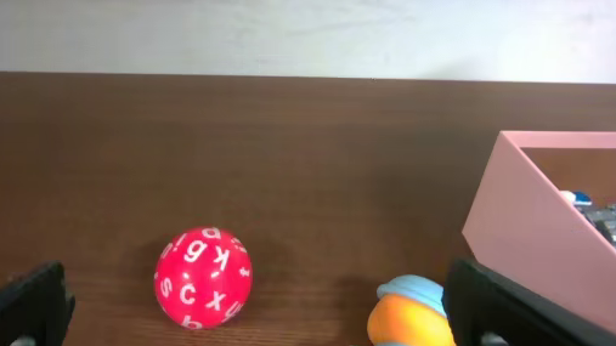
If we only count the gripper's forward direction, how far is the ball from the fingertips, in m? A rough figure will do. 0.10 metres
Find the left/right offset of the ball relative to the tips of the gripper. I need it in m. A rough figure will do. 0.03 metres left
